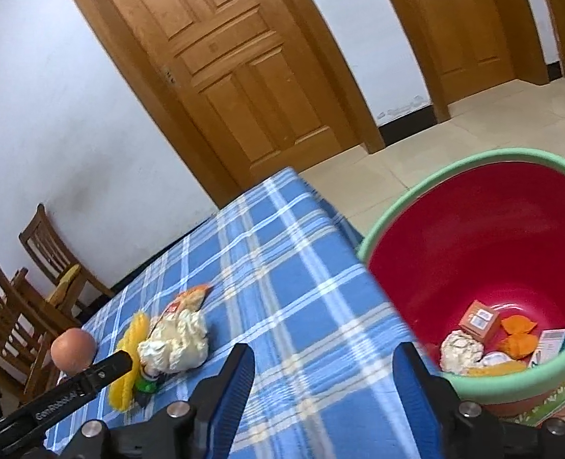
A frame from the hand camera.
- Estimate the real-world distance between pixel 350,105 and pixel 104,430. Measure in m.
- 1.66 metres.
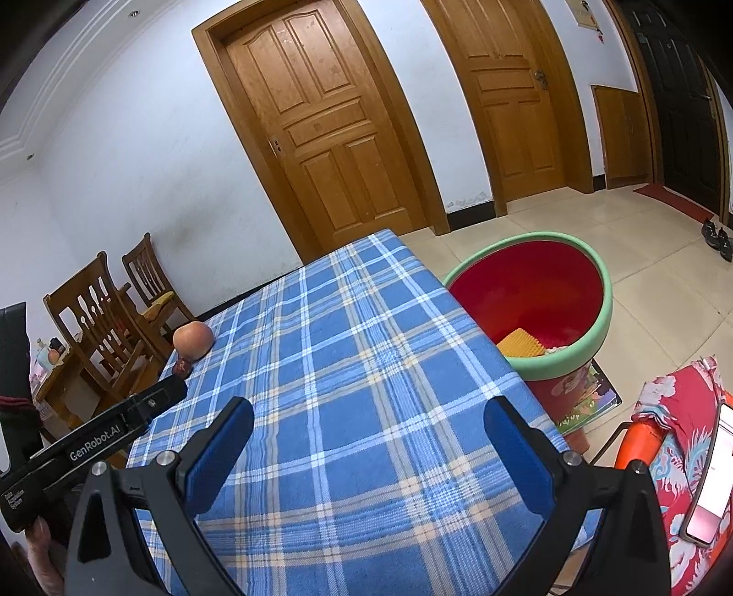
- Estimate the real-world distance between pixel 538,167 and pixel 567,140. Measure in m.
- 0.38 metres.
